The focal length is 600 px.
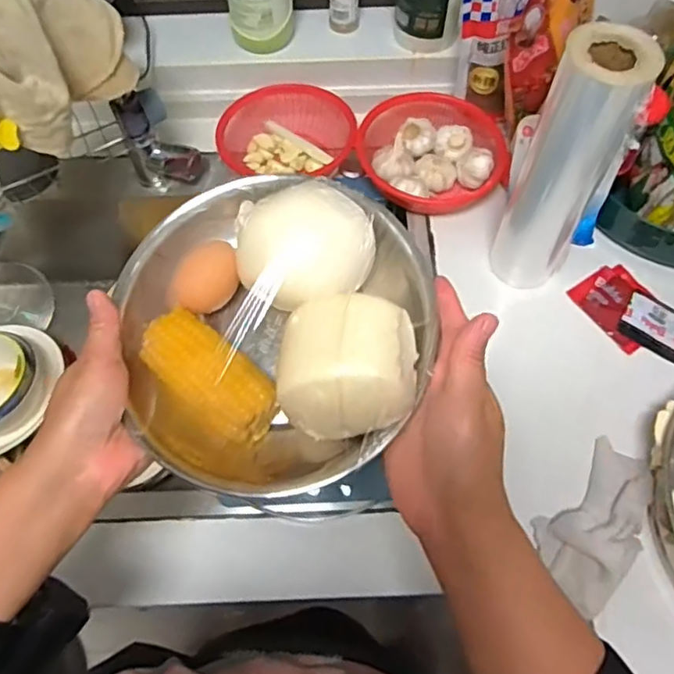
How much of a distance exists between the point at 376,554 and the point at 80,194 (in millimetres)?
611

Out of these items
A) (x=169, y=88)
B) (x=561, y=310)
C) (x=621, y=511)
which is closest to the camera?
(x=621, y=511)

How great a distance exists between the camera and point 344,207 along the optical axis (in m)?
0.395

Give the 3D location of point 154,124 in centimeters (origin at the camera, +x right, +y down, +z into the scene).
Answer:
(-21.0, -24.5, 66.9)

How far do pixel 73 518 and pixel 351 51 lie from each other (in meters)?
0.652

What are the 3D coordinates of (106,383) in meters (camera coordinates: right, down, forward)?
(-0.137, 0.026, 0.369)

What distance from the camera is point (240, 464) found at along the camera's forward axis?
0.416 metres

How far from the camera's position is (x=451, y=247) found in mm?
746

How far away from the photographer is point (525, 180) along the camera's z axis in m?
0.558

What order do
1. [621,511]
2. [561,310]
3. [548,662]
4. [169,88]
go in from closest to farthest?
[548,662], [621,511], [561,310], [169,88]

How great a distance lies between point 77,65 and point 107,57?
2.8cm

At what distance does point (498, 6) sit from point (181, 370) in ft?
1.747

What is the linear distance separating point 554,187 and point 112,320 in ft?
1.310

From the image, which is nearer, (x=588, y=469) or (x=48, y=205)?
(x=588, y=469)

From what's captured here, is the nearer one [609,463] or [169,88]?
[609,463]

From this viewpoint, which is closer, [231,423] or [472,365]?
[472,365]

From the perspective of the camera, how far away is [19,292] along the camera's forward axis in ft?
2.927

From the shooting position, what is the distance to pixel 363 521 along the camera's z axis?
1.860ft

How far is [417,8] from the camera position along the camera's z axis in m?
0.682

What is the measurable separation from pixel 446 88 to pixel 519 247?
0.260 metres

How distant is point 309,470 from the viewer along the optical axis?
0.379 m

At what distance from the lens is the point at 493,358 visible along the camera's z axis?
738 millimetres

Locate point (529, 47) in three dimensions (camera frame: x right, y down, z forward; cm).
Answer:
(21.3, -32.1, 62.9)
